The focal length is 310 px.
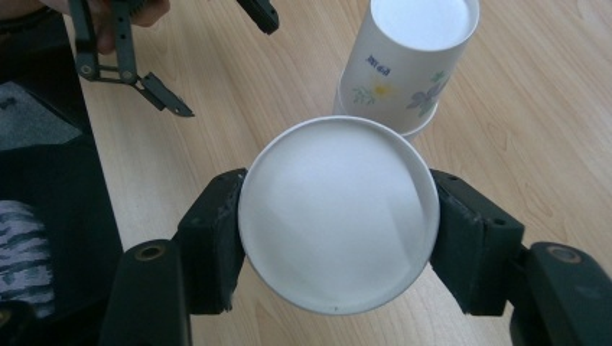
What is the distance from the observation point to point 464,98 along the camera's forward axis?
0.330 metres

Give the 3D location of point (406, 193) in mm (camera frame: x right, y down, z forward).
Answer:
(28, 6, 86)

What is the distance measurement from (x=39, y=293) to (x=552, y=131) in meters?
0.536

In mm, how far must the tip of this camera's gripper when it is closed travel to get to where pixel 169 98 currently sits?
149

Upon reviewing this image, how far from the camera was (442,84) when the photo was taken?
0.584 feet

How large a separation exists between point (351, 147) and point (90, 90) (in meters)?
0.374

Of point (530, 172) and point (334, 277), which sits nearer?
point (334, 277)

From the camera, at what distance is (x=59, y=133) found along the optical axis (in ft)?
3.422

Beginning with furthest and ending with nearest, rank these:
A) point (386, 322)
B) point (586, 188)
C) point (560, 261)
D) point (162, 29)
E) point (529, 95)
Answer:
point (162, 29) > point (529, 95) > point (586, 188) > point (386, 322) > point (560, 261)

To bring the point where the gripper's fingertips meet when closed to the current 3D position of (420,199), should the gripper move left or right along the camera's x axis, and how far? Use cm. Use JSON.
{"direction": "right", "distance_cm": 2.3}

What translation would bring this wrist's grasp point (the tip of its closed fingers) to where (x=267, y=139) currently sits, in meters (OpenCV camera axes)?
(-0.048, -0.041, 0.212)

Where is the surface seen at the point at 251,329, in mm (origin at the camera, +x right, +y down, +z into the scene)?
(-47, 138, 274)

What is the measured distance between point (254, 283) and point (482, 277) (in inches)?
9.56

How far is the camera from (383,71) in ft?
0.548

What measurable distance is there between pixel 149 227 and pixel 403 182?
11.21 inches

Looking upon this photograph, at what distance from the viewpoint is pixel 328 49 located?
353mm

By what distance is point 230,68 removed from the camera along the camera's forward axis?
1.150ft

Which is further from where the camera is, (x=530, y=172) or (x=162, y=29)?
(x=162, y=29)

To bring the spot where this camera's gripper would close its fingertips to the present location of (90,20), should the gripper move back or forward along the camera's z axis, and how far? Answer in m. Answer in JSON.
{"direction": "forward", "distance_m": 0.075}

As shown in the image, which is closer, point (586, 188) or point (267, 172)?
point (267, 172)

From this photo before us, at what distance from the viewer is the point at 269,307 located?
0.913ft

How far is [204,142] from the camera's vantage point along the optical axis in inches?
12.83

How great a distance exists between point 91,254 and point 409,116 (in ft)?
1.131

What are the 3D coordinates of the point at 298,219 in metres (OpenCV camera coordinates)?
(-0.002, 0.013, 0.086)

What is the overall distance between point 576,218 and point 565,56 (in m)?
0.179

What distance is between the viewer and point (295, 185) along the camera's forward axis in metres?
0.087

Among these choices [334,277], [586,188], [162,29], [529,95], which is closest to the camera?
[334,277]
